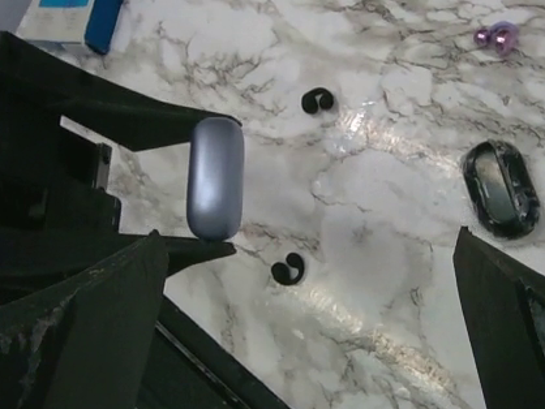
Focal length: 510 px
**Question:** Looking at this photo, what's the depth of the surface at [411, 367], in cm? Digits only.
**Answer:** 34.8

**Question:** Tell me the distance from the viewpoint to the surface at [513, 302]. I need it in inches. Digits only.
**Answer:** 3.9

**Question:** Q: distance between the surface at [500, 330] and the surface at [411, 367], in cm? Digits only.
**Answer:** 25.9

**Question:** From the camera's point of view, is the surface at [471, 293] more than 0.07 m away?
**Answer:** yep

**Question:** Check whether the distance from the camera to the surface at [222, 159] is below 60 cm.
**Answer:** yep

